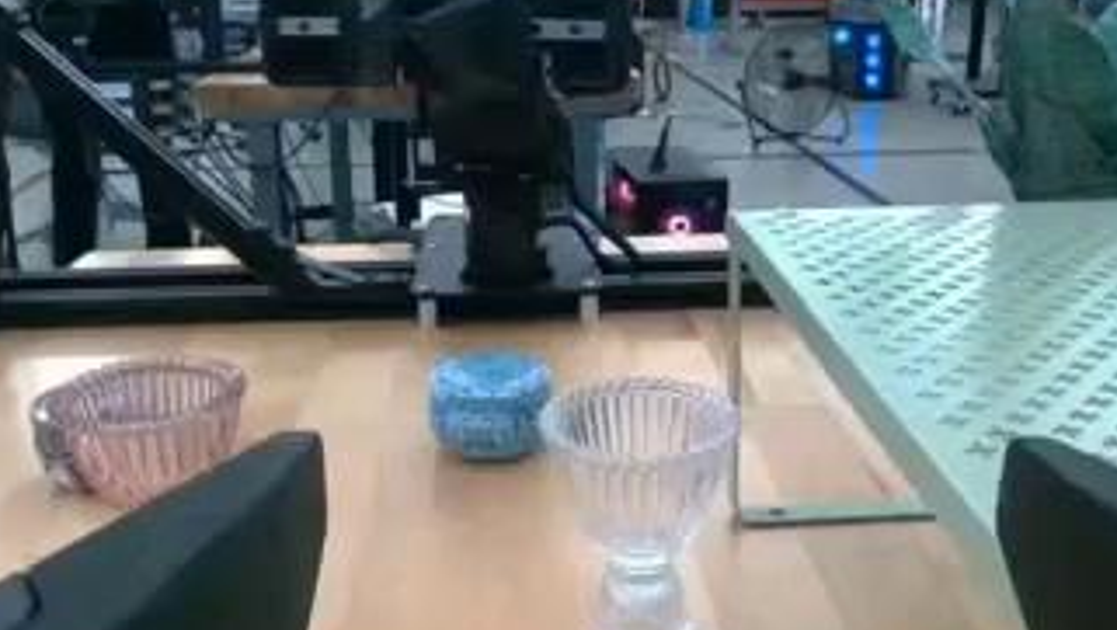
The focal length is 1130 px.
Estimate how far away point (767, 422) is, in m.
0.596
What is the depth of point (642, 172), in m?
3.104
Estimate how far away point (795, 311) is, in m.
0.368
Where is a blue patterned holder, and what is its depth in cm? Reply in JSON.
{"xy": [485, 384], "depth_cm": 54.7}
